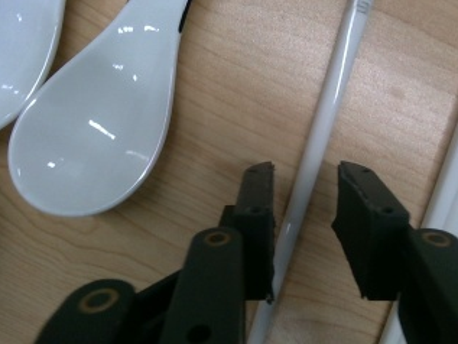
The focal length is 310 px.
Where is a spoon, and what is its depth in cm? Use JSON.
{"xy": [90, 129], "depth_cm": 9.8}
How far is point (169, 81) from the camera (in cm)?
10.0
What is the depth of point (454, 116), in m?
0.11
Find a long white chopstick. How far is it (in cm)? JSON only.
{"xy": [338, 67], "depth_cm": 11.0}
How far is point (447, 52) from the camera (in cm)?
11.0
